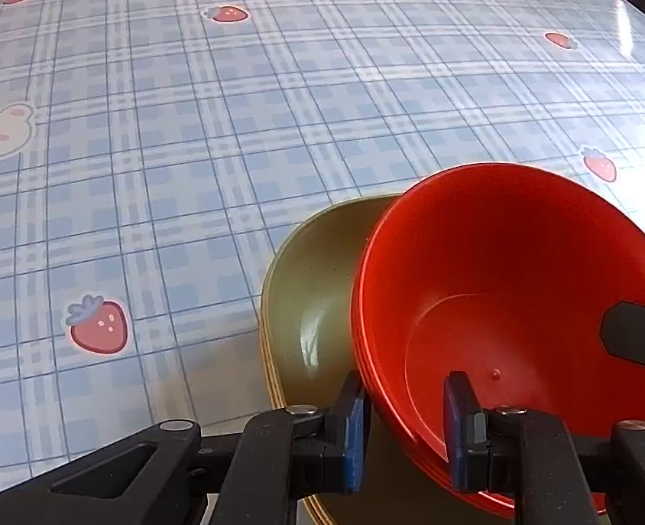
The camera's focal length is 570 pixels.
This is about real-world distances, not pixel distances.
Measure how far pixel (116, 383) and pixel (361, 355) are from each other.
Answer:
122 mm
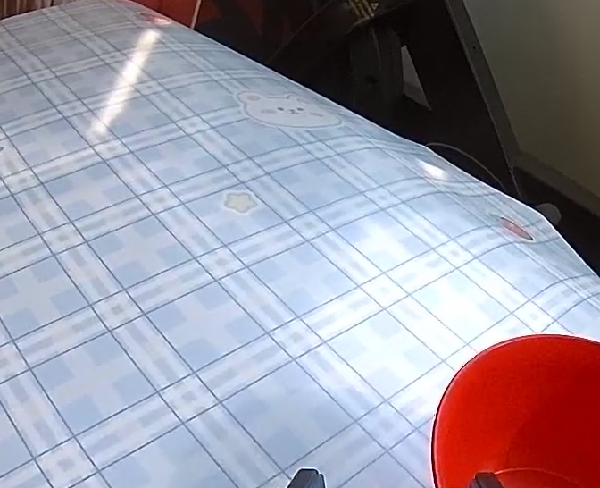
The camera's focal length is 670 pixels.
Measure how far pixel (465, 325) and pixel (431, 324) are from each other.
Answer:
17 mm
